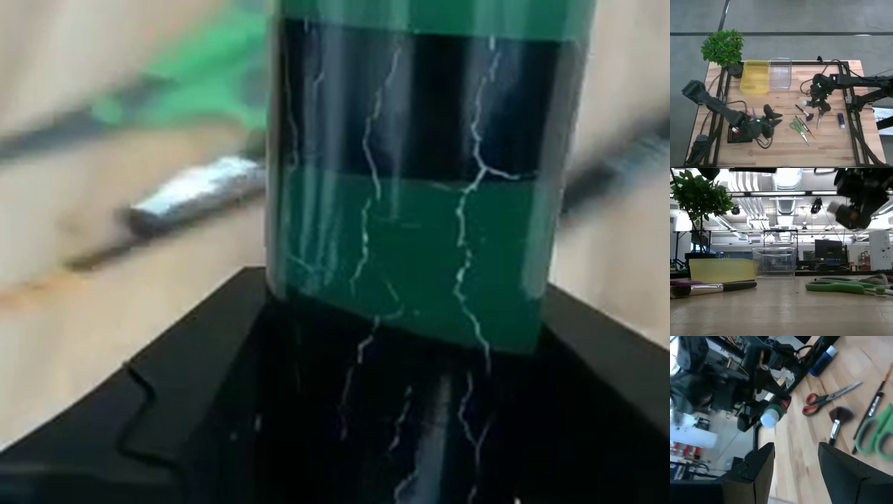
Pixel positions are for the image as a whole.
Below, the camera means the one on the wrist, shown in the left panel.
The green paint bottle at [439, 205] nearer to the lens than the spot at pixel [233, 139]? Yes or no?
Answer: Yes.
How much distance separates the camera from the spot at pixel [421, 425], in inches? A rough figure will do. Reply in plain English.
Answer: In camera coordinates, the spot at pixel [421, 425] has a depth of 3 inches.
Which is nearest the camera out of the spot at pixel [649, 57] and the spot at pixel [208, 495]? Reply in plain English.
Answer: When the spot at pixel [649, 57] and the spot at pixel [208, 495] are compared by distance to the camera, the closer is the spot at pixel [208, 495].
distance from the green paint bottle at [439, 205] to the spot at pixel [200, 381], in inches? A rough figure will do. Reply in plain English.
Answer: The distance of the green paint bottle at [439, 205] from the spot at pixel [200, 381] is about 1 inch.
